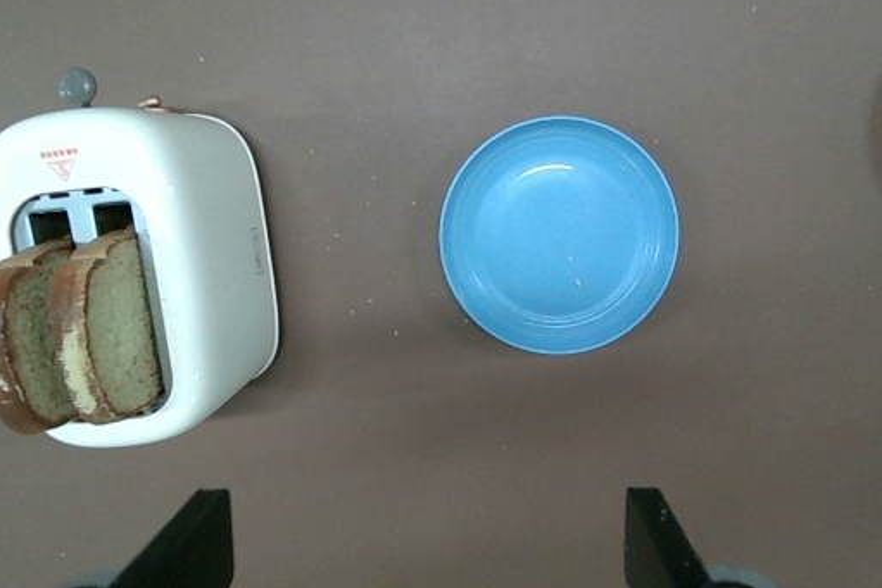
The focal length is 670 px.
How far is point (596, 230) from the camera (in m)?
0.568
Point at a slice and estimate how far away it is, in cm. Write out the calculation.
Location: (12, 342)
Opposite edges: (19, 252), (25, 433)
Size in pixels = √((25 − 19)² + (433 − 252)²) = 181 px
True size ≈ 10.5 cm
Distance = focal length × true size / size in pixels = 670 × 10.5 / 181 = 38.9 cm
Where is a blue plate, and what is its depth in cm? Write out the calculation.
Location: (561, 216)
Opposite edges: (439, 235), (679, 235)
Size in pixels = 679 − 439 = 240 px
True size ≈ 19.9 cm
Distance = focal length × true size / size in pixels = 670 × 19.9 / 240 = 55.6 cm
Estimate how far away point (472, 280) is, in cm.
57.0
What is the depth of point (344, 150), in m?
0.571
